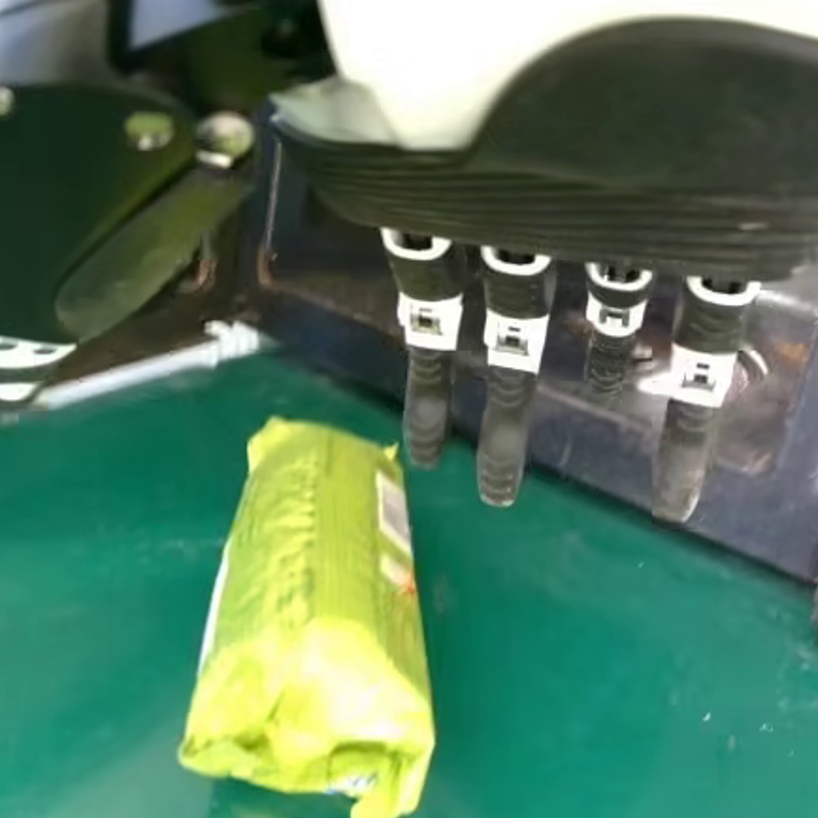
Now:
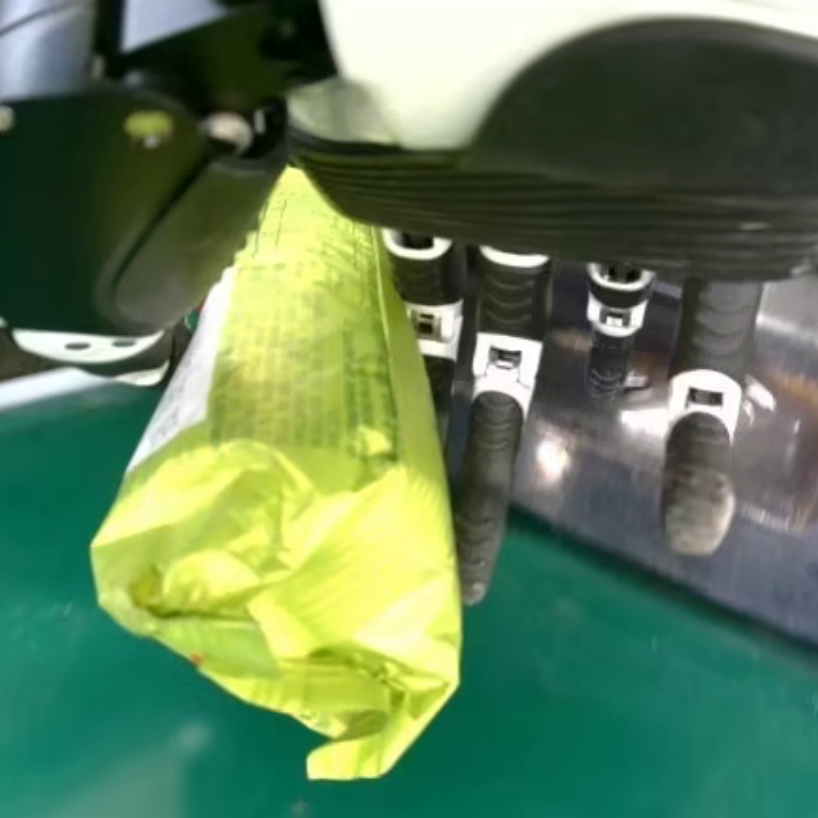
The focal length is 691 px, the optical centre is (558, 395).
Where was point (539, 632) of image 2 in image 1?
[550, 555]
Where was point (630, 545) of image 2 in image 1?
[623, 488]
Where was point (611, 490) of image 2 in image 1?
[608, 445]
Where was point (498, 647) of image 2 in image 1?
[518, 566]
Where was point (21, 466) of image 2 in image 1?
[128, 442]
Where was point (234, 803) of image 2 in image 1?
hidden
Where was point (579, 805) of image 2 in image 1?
[575, 676]
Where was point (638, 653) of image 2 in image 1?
[628, 571]
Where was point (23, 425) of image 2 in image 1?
[123, 408]
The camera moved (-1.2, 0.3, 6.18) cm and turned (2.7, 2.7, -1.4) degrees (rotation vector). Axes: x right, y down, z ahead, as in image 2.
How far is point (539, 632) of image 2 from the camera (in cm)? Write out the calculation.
Same point in image 1: (550, 555)
Lens distortion: too large to triangulate
Estimated depth ≈ 21.1 cm
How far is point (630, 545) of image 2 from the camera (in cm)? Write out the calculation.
Same point in image 1: (623, 488)
Lens distortion: small
Corrected for the turn = (623, 488) rotated by (-2.7, -2.7, 1.4) degrees = (588, 522)
Disparity in x = 588 - 630 = -42 px
Pixels from centre = 588 - 558 = 30 px
Depth = (focal length · move right - pixels from centre · move ahead) / disparity = (691 · (-1.2) - 30 · 6.18) / (-42) = (-829.2 - 185.4) / (-42) = -1014.6 / (-42) = 24.2 cm
